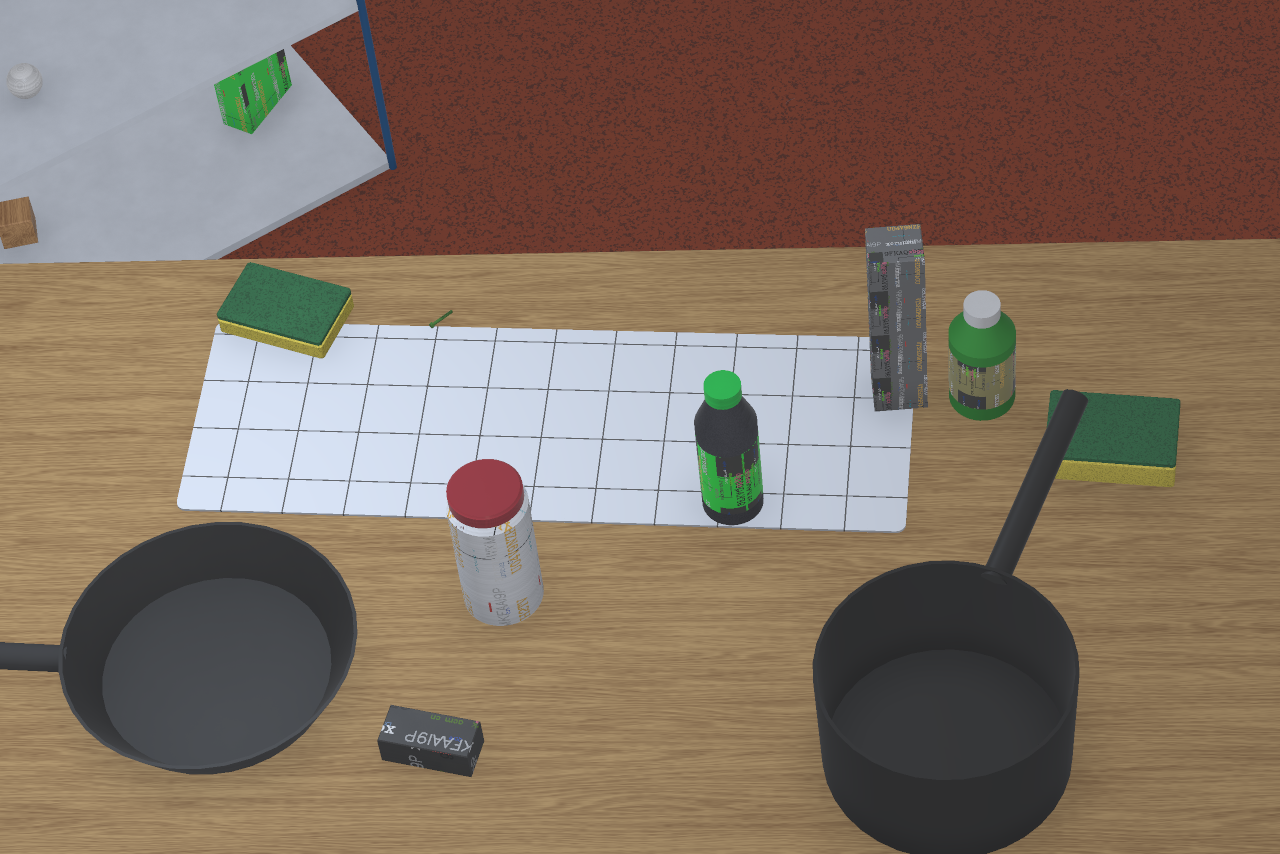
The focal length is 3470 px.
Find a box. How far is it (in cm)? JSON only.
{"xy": [430, 740], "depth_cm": 270.2}
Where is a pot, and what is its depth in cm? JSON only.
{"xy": [953, 690], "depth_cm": 272.4}
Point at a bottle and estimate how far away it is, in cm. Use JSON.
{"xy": [728, 451], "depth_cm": 276.8}
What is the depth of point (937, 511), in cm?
284.0
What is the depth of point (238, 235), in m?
4.07
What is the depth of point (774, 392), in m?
2.93
